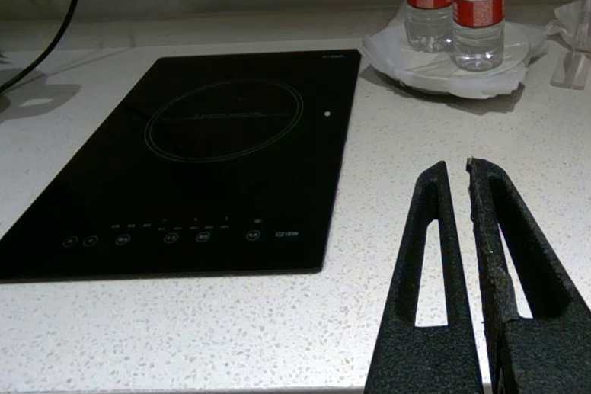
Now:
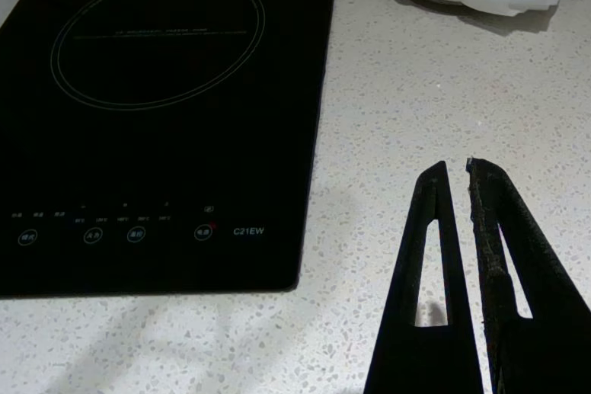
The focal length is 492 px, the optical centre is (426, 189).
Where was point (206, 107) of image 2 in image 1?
[258, 159]
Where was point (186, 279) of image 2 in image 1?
[239, 264]
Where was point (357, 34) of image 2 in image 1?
[371, 115]
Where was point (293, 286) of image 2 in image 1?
[319, 269]
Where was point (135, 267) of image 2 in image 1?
[201, 257]
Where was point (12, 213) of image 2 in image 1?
[111, 225]
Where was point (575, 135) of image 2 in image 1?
[533, 174]
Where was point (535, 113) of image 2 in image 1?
[502, 162]
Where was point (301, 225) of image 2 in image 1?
[326, 231]
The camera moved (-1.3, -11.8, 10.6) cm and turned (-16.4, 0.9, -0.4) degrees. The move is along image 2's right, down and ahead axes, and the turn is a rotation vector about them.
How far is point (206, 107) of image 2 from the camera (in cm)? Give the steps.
Match in image 1: (258, 159)
Lens distortion: small
With the camera's turn undone = (258, 159) rotated by (16.4, -0.9, 0.4) degrees = (239, 9)
Disparity in y = 9 − 107 = -98 px
Pixels from centre = 9 − 189 = -180 px
Depth = (focal length × move down − pixels from centre × move ahead) / disparity = (492 × (-11.8) − (-180) × 10.6) / (-98) = (-5805.6 − (-1908)) / (-98) = -3897.6 / (-98) = 39.8 cm
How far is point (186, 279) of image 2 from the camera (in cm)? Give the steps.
Match in image 1: (239, 264)
Lens distortion: small
With the camera's turn undone = (239, 264) rotated by (16.4, -0.9, 0.4) degrees = (230, 121)
Disparity in y = 121 − 279 = -158 px
Pixels from centre = 121 − 189 = -68 px
Depth = (focal length × move down − pixels from centre × move ahead) / disparity = (492 × (-11.8) − (-68) × 10.6) / (-158) = (-5805.6 − (-720.8)) / (-158) = -5084.8 / (-158) = 32.2 cm
